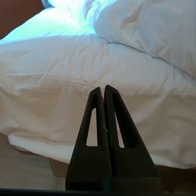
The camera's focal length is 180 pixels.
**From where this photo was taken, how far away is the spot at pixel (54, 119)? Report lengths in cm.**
47.5 cm

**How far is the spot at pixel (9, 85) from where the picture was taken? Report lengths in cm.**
44.2 cm

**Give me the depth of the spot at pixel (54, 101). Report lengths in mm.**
444 mm

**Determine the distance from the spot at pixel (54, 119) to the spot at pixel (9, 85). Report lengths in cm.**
14.3 cm

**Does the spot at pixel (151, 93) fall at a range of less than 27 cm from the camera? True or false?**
False

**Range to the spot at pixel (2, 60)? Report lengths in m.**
0.450 m

